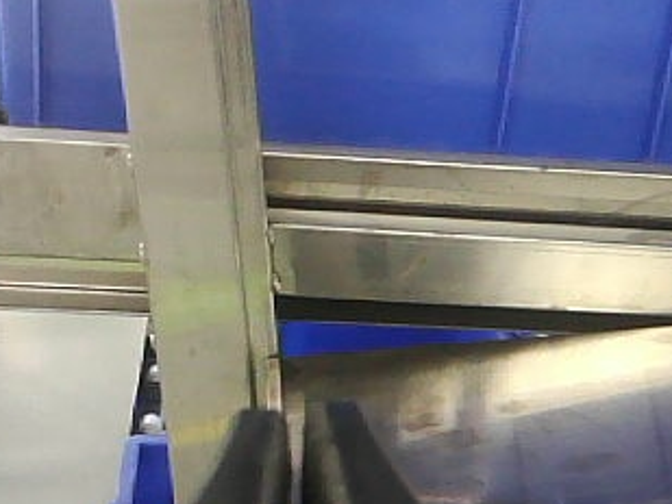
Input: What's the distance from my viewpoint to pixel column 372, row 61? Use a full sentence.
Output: Measured from the camera, pixel column 372, row 61 is 65.0 cm away.
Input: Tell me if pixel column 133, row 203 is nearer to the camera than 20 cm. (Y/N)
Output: N
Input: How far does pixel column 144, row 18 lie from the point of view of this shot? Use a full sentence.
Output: Seen from the camera, pixel column 144, row 18 lies at a depth of 49.2 cm.
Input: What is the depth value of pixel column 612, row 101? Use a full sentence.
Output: The photo places pixel column 612, row 101 at a depth of 67.5 cm.
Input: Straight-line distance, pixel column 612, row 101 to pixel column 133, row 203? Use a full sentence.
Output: The distance from pixel column 612, row 101 to pixel column 133, row 203 is 30.7 cm.
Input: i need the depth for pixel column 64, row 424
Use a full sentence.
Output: From the viewpoint of this photo, pixel column 64, row 424 is 215.0 cm away.
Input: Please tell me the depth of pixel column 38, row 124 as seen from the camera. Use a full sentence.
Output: From the viewpoint of this photo, pixel column 38, row 124 is 63.6 cm away.
